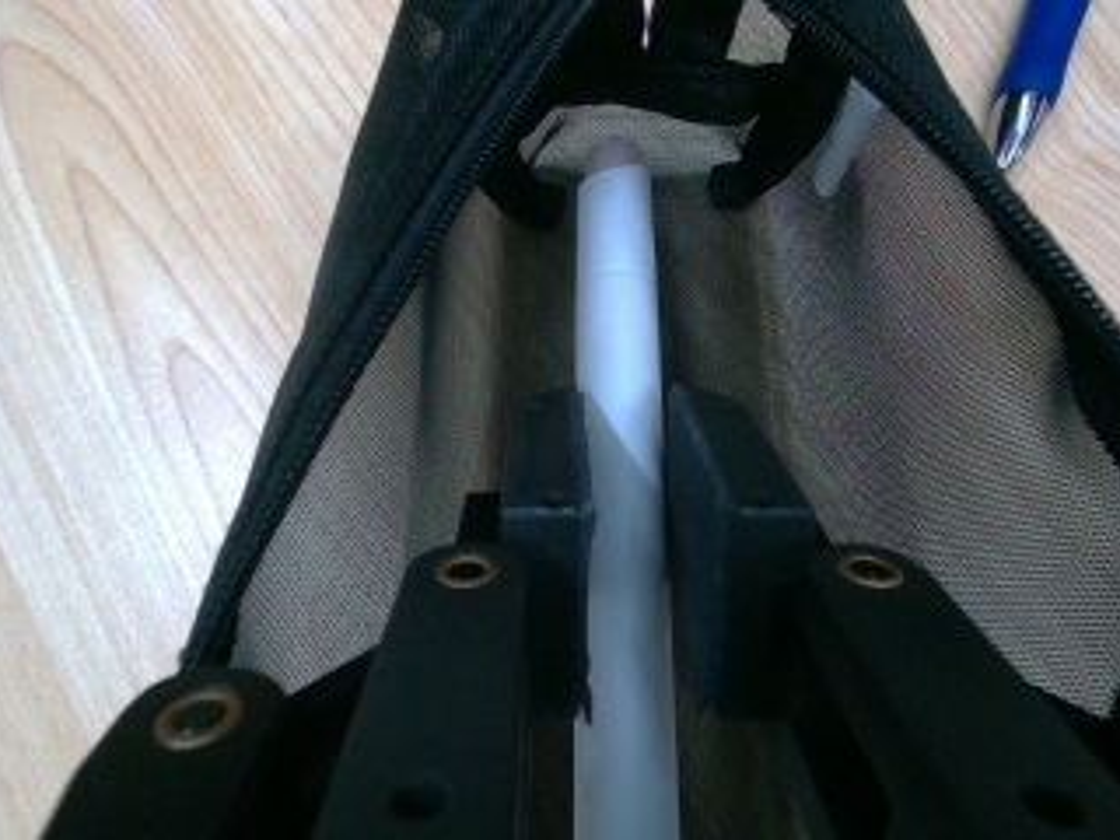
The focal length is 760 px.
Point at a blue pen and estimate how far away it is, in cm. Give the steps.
Pixel: (1030, 82)
Opposite edges: (1007, 70), (1059, 90)
Size in pixels = sqrt((1059 - 1007)**2 + (90 - 70)**2) = 56 px
Physical size ~ 1.1 cm
Depth = focal length * physical size / size in pixels = 760 * 1.1 / 56 = 14.9 cm
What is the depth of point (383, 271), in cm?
6.5
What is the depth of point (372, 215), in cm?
6.9
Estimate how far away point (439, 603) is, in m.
0.067
